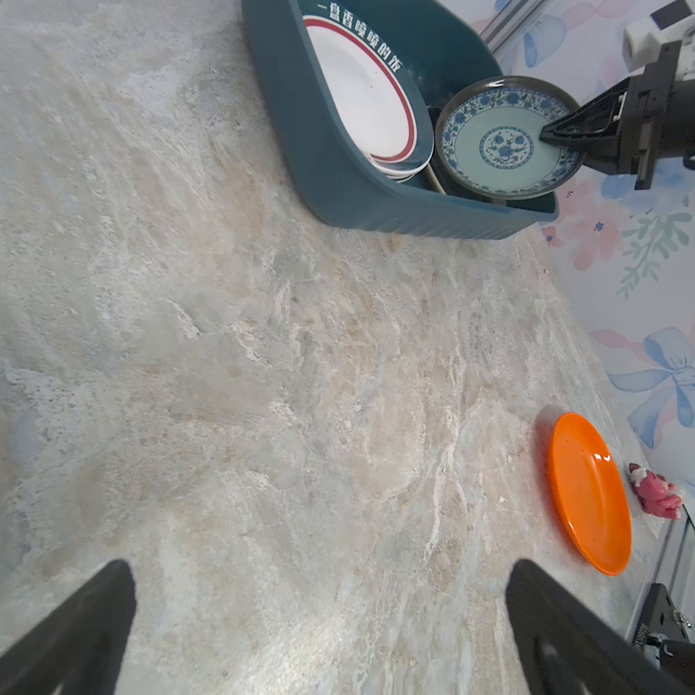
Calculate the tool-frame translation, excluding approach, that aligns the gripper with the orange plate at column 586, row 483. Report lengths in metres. right: 0.286, down: 0.223
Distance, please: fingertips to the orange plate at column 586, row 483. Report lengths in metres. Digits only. 0.445
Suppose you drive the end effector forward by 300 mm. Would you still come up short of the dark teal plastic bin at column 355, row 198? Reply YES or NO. NO.
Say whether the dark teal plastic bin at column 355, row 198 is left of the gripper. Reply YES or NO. NO.
